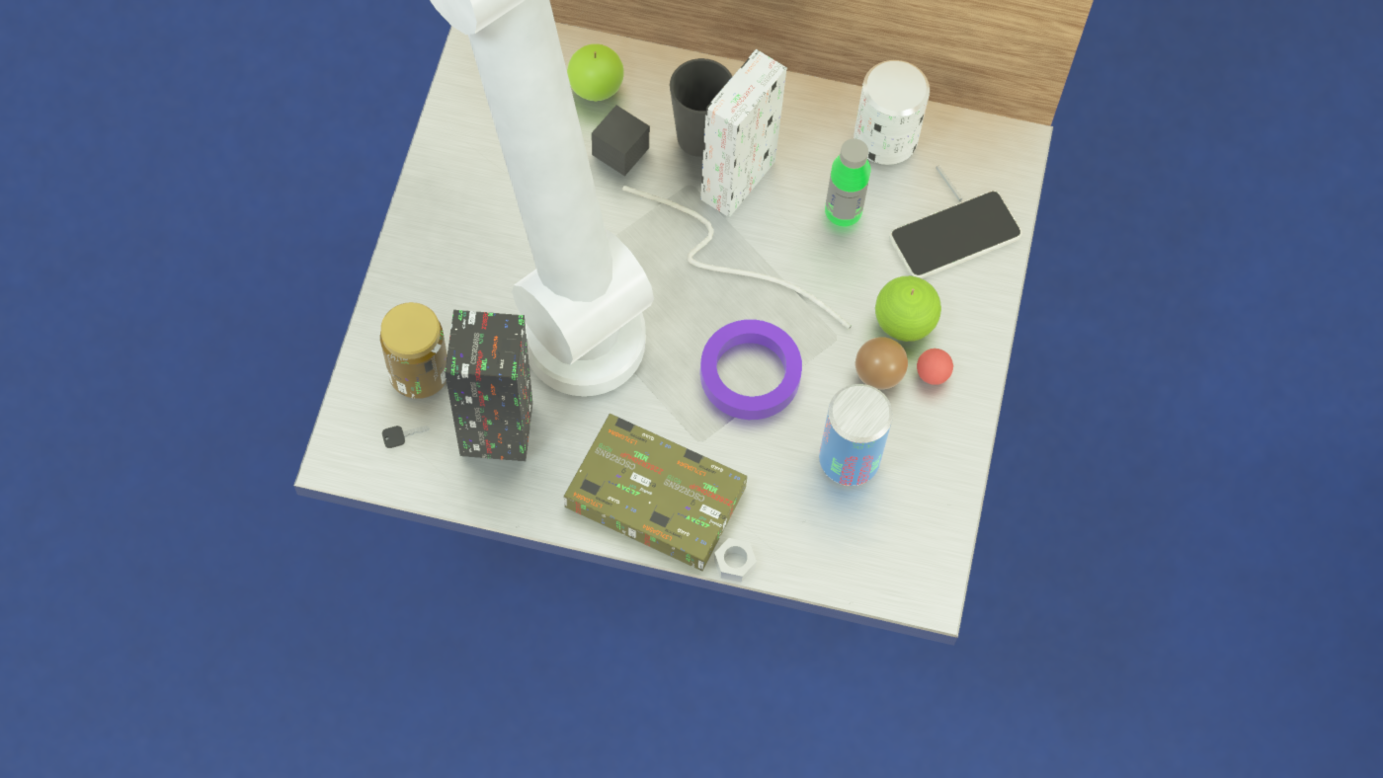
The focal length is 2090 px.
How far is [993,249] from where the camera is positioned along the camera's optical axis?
2352mm

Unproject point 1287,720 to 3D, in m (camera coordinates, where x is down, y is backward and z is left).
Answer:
(0.452, -2.855, -0.814)

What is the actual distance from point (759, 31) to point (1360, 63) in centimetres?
122.6

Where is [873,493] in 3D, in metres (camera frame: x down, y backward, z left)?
(0.111, -2.226, -0.194)

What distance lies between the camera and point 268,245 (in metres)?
3.13

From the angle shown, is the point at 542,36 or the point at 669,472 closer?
the point at 542,36

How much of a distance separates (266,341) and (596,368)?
0.97m

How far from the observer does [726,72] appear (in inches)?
91.44

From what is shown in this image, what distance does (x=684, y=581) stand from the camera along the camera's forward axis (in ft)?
7.22

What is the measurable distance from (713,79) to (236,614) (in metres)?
1.07

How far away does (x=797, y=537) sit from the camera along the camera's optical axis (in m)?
2.20

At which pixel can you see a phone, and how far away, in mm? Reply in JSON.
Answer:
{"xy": [955, 234], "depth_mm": 2355}

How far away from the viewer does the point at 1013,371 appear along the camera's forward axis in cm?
307.0

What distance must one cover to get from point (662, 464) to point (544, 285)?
0.747ft

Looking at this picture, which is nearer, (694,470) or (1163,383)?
(694,470)

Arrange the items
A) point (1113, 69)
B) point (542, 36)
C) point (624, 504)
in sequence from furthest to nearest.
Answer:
1. point (1113, 69)
2. point (624, 504)
3. point (542, 36)

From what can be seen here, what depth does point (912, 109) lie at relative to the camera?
230.5cm

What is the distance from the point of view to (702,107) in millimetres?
2396

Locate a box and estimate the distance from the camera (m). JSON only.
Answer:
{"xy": [655, 492], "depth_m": 2.184}
